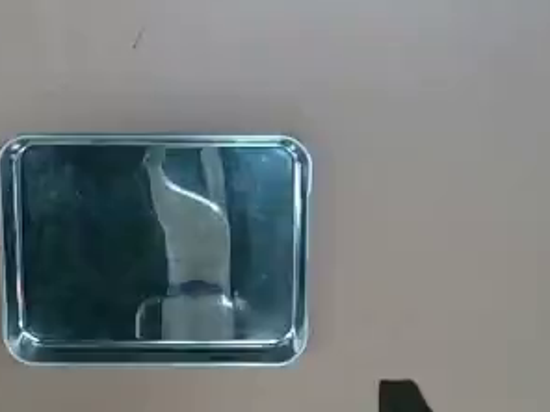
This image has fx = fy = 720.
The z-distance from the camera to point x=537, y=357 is 68.5 centimetres.
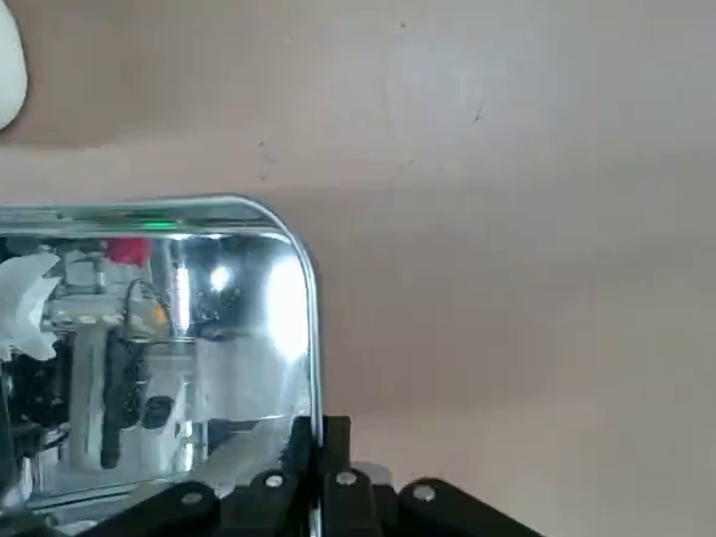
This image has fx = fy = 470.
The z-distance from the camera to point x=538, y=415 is 50.4 centimetres.
